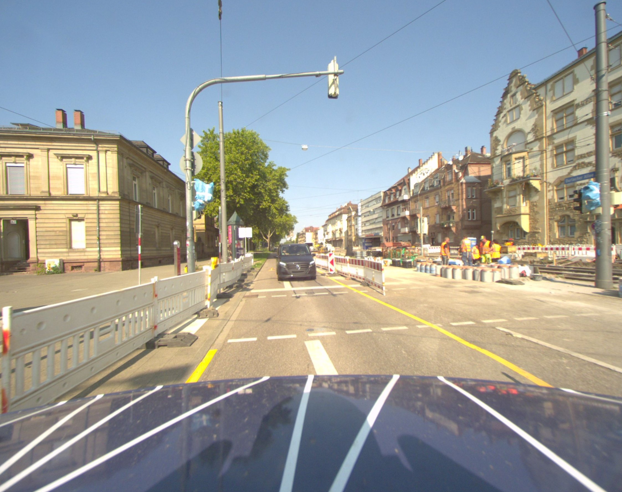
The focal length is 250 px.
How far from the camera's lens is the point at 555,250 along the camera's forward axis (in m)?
21.0

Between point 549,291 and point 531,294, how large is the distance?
86cm

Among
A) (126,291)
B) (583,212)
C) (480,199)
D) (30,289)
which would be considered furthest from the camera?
(480,199)

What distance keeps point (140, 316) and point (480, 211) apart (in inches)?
1830

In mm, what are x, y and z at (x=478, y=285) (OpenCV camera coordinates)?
(6674, 1559, 10001)

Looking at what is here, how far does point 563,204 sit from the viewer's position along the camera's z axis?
25601mm

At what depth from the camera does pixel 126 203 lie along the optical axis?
1926cm

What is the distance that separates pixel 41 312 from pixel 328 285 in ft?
30.5

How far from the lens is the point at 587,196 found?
24.6ft

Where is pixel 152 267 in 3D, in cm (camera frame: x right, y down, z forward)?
(-1426, 191, 2275)

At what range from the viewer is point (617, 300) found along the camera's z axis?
6806mm

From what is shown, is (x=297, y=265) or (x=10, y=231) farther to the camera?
(x=10, y=231)

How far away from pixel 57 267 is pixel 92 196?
5374 mm

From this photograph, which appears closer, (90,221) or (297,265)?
(297,265)

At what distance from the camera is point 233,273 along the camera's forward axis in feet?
35.2

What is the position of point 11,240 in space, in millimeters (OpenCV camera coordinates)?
(-21541, -381, 18203)

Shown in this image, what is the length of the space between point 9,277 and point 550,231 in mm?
46175

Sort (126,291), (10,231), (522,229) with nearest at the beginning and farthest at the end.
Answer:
(126,291) → (10,231) → (522,229)

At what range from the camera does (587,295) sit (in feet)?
25.1

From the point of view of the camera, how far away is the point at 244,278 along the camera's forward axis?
1428cm

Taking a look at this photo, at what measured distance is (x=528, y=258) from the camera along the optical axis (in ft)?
62.2

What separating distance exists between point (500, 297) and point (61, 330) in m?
9.91

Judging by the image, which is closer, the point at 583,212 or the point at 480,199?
the point at 583,212
